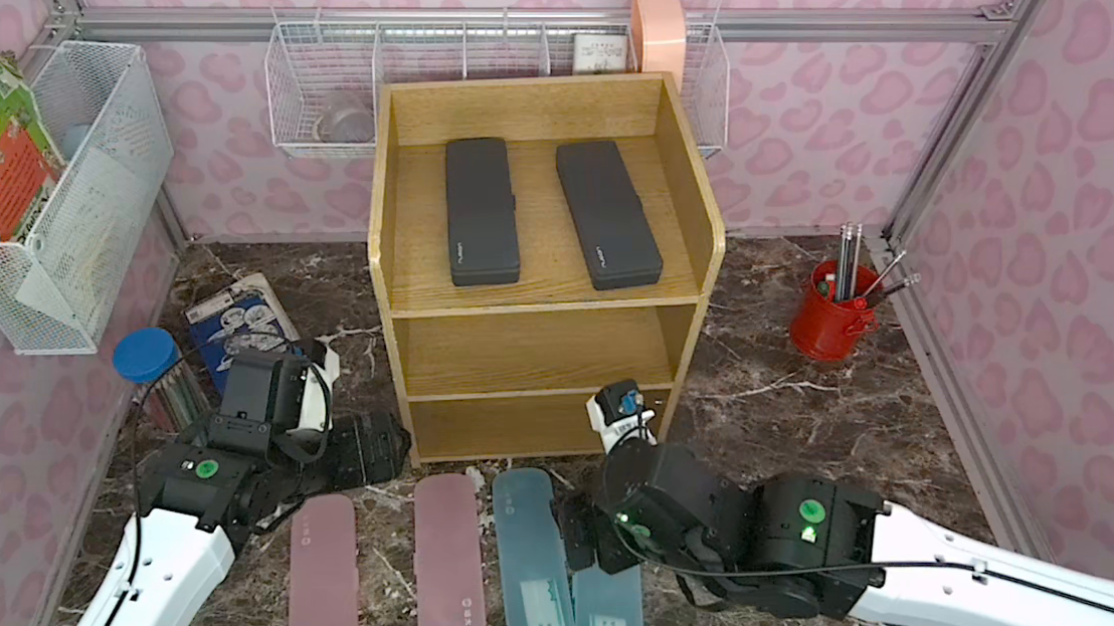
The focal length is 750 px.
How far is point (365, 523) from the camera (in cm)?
92.8
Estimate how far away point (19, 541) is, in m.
0.885
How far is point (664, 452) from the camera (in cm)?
49.8
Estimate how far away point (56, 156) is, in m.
0.838
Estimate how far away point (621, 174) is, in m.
0.819
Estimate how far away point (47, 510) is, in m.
0.937
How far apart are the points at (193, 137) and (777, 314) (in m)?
0.921
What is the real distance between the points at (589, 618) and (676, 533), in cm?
38.3
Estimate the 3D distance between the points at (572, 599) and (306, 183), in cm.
73.8
